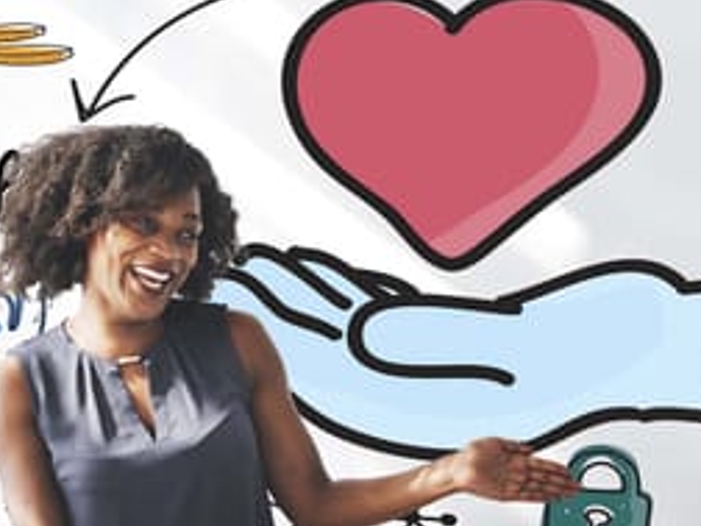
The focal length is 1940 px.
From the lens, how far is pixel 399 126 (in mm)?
3473

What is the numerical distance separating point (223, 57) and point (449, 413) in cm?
77

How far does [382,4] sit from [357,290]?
516mm

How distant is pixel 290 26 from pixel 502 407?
786 millimetres

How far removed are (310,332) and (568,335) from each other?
1.52 feet

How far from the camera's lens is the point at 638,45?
3.39m

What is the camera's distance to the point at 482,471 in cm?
338

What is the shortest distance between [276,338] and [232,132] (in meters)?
0.38

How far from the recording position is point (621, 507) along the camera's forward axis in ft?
10.9

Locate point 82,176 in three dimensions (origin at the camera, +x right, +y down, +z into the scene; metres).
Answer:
(-0.48, -0.16, 3.55)

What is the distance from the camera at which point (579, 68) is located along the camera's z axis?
3409 mm

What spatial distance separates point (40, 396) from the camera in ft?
11.6

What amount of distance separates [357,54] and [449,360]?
1.88 feet

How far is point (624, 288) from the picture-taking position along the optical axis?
3.36 m

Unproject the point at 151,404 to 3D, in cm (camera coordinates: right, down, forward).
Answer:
(-35, 25, 347)

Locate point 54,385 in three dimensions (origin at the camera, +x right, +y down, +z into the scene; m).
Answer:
(-0.53, 0.22, 3.53)

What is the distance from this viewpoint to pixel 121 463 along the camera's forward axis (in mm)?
3450

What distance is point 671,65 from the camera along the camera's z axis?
11.1 ft
